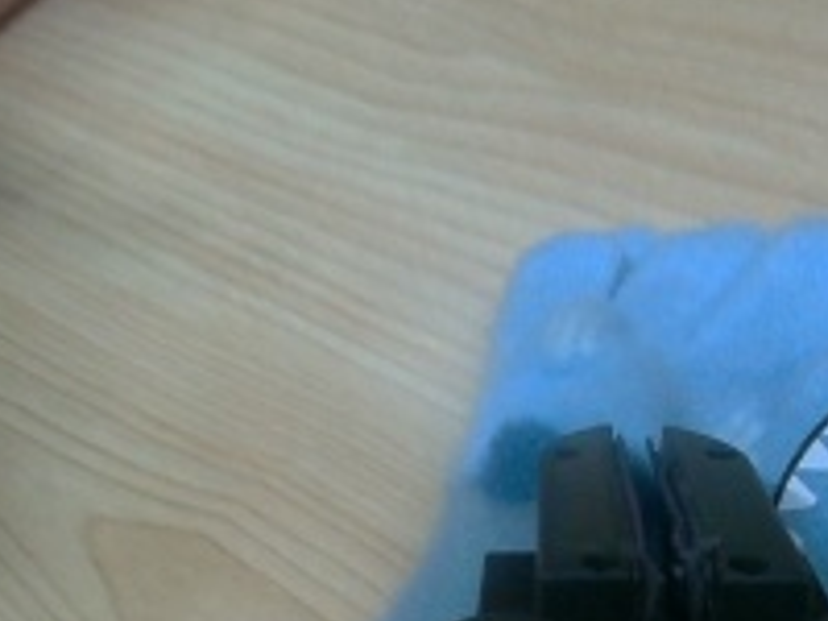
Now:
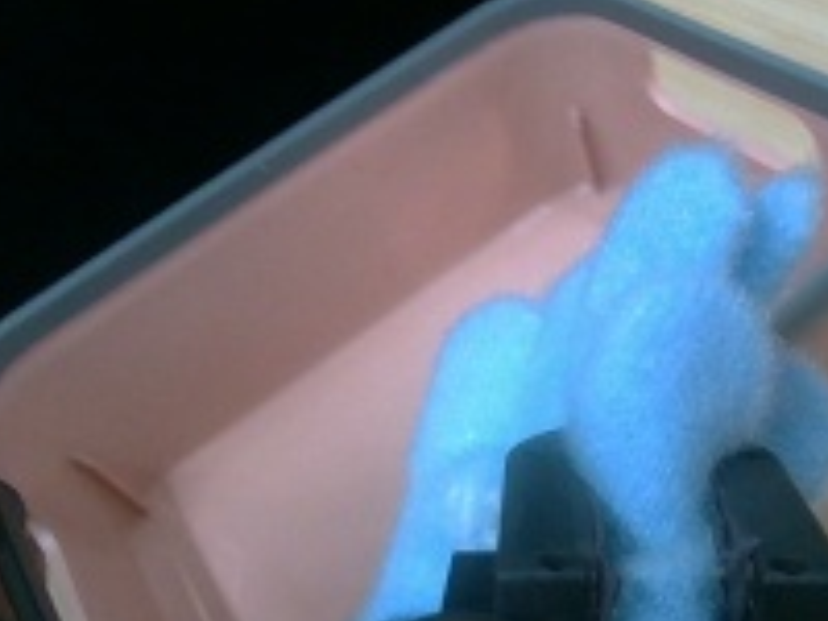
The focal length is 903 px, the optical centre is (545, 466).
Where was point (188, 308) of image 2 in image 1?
out of view
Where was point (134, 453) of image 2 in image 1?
out of view
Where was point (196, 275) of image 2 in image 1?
out of view
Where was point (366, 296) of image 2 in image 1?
out of view
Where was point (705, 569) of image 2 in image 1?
moved
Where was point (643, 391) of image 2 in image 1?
moved
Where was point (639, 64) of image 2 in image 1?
out of view
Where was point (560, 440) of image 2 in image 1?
moved
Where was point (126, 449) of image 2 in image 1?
out of view
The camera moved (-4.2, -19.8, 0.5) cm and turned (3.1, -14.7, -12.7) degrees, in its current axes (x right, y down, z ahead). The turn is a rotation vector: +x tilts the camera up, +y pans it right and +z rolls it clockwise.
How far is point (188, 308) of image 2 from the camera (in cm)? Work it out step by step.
Match in image 1: out of view, so can't triangulate
Estimated depth: about 32.7 cm
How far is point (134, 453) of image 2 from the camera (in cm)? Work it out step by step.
Match in image 1: out of view, so can't triangulate
Estimated depth: about 34.2 cm
